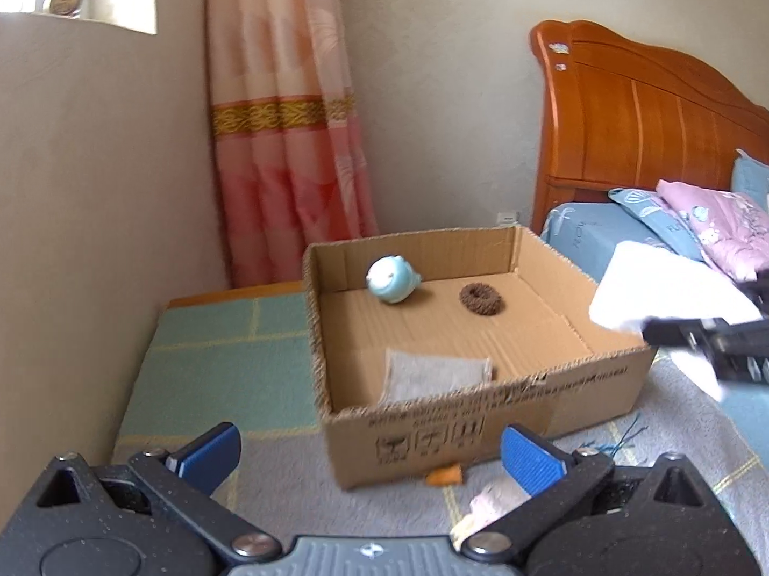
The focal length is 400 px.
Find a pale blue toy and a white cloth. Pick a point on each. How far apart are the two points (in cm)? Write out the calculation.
Pale blue toy: pixel (392, 278), depth ~ 39.1 cm
White cloth: pixel (646, 282), depth ~ 18.4 cm
Difference in the image plane ~ 13.5 cm
Depth difference = 39.1 - 18.4 = 20.7 cm
Total distance = sqrt(difference in the image plane**2 + depth difference**2) = sqrt(13.5**2 + 20.7**2) = 24.7 cm
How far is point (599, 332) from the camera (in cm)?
32.1
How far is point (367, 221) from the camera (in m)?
1.014
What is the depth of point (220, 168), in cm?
71.9
